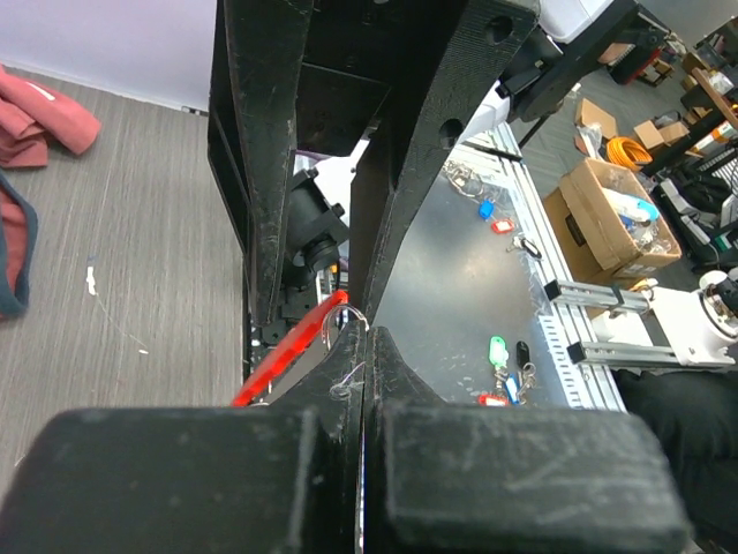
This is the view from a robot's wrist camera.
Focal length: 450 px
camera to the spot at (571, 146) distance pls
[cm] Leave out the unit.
316.1
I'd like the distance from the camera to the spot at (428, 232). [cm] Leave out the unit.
71.6
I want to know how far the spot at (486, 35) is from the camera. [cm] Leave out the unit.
12.3
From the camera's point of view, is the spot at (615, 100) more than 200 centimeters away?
Yes.
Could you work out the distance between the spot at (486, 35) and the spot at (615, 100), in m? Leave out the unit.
4.644
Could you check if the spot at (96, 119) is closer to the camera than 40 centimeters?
No.
